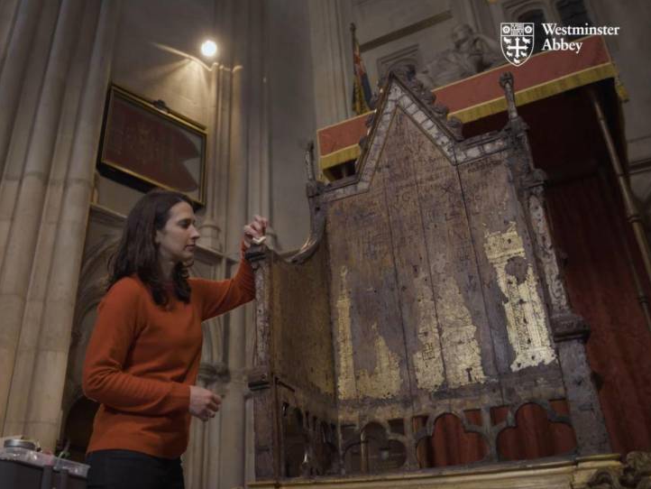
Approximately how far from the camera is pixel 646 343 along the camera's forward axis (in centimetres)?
396

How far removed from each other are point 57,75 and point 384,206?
176 inches

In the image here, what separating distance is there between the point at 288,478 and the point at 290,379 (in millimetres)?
400

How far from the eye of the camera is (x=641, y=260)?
425 centimetres

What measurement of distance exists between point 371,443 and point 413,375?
7.25 feet

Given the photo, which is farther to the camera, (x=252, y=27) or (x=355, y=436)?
(x=252, y=27)

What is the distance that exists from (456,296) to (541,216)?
0.57 metres

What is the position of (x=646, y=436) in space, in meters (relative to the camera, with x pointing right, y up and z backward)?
(2.26, -1.35, -3.73)

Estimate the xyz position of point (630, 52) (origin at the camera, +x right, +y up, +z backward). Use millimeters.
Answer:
(3607, 2264, -6261)

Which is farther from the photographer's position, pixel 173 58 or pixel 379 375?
pixel 173 58

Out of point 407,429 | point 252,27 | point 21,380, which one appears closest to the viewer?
point 407,429

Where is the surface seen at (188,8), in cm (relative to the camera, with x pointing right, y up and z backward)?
(-211, 365, -830)

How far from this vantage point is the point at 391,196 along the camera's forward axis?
2859mm

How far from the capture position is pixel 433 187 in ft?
9.10

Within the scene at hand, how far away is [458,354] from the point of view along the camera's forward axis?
2371 millimetres

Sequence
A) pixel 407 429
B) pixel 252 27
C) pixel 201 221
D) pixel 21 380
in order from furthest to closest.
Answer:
pixel 252 27 > pixel 201 221 > pixel 21 380 > pixel 407 429

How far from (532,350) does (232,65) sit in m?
7.34

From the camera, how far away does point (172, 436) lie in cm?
131

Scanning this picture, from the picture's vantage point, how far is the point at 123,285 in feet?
4.57

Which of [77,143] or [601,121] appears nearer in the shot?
[601,121]

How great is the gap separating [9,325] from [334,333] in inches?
124

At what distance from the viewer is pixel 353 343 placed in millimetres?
2606

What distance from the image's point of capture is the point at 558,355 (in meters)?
1.85
